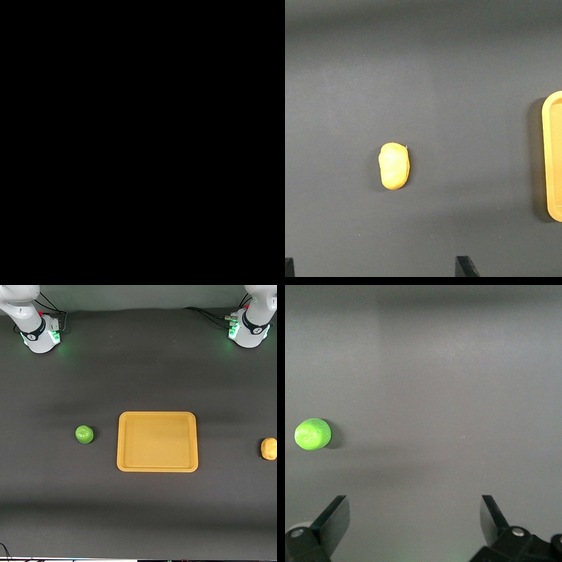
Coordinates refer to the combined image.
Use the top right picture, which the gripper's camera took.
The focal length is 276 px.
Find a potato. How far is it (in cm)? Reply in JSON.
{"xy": [394, 165], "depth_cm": 53.5}
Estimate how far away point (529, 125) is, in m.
0.560
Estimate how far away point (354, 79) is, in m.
0.561
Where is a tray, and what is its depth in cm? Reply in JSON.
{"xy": [550, 168], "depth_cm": 54.7}
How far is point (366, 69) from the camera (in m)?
0.557
